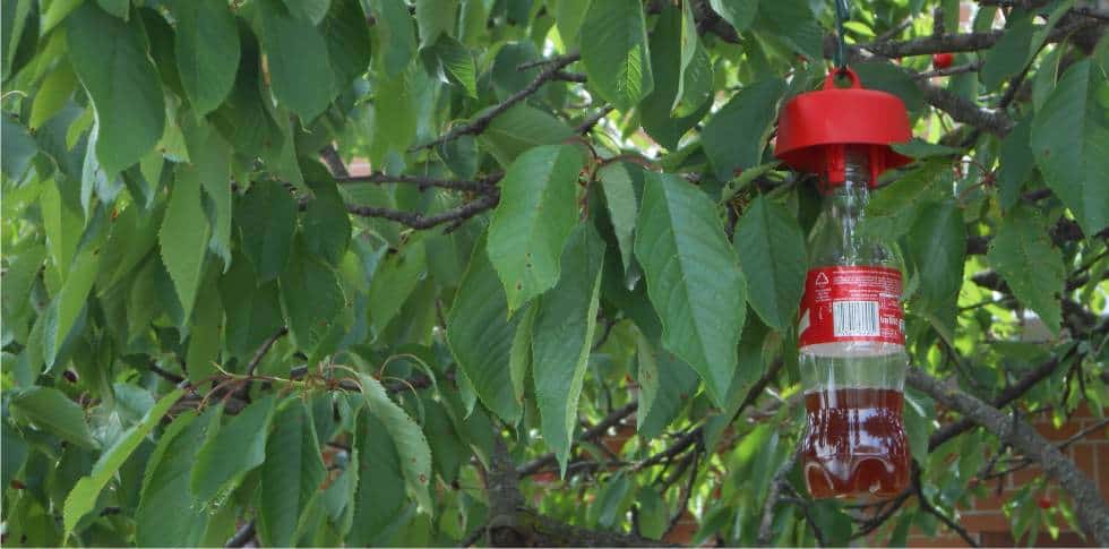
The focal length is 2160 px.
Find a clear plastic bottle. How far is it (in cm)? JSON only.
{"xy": [852, 349], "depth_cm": 138.5}
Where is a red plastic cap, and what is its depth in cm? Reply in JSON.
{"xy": [842, 127], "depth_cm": 122.8}
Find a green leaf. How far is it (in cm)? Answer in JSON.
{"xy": [566, 339], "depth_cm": 108.0}
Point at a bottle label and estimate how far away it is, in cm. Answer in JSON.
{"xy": [851, 306], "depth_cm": 123.3}
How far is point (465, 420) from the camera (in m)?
1.584
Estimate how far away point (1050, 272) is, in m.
1.238
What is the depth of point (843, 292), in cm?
123.5
